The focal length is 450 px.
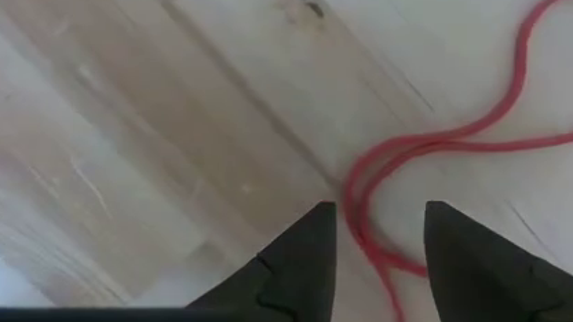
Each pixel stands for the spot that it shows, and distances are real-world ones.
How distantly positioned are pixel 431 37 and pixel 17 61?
100 mm

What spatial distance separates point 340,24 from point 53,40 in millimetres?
68

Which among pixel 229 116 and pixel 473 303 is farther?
pixel 229 116

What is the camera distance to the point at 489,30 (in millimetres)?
102

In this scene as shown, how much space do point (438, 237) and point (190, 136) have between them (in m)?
0.064

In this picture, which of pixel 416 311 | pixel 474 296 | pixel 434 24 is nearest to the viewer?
pixel 474 296

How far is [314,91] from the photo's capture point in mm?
109

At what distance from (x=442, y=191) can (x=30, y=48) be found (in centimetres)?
10.7

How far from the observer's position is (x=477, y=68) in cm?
10.4

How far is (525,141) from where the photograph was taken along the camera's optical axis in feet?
0.355

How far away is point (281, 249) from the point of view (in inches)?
3.10

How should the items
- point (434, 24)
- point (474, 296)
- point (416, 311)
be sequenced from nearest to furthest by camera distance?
point (474, 296), point (434, 24), point (416, 311)

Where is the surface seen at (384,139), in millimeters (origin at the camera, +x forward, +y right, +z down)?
(111, 25, -5)

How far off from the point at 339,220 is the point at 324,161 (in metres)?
0.017

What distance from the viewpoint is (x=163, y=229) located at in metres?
0.123

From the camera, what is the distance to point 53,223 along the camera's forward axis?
0.125m

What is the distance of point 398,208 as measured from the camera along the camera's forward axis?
116 millimetres

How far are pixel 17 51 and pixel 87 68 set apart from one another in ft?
0.054

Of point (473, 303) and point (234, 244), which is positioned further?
point (234, 244)

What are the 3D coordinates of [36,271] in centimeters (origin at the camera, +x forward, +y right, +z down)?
(12.9, -6.6, 2.9)

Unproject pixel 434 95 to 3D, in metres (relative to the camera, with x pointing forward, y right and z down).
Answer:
(0.107, 0.037, -0.016)

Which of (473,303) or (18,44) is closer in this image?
(473,303)

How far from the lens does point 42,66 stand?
0.113m
